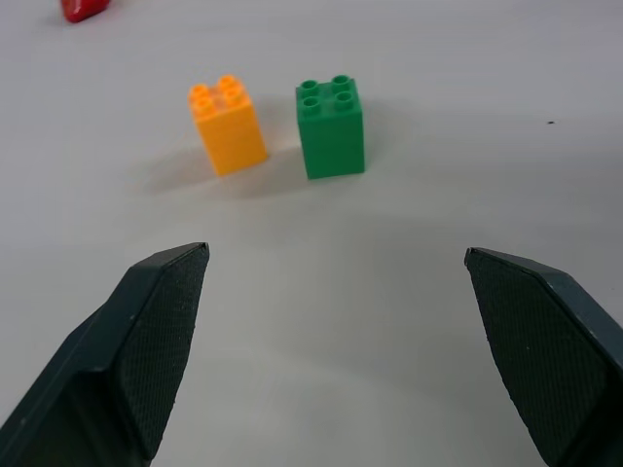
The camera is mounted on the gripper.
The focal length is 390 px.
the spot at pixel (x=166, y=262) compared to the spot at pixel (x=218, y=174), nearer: the spot at pixel (x=166, y=262)
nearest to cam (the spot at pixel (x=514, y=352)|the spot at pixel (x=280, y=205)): the spot at pixel (x=514, y=352)
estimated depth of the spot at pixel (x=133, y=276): 2.9 in
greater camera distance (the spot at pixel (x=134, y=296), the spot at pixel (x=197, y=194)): the spot at pixel (x=197, y=194)
